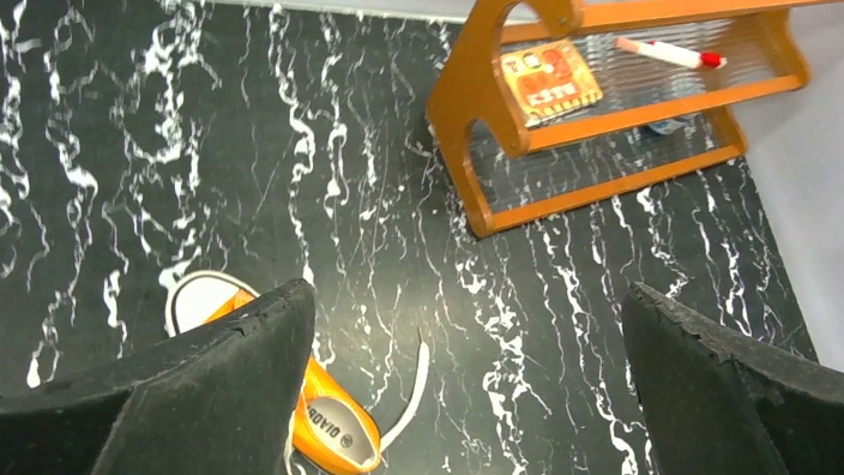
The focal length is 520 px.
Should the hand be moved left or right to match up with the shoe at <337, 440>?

Left

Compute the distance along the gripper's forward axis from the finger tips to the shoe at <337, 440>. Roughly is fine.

Around 6 centimeters

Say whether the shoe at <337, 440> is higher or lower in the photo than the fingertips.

Lower

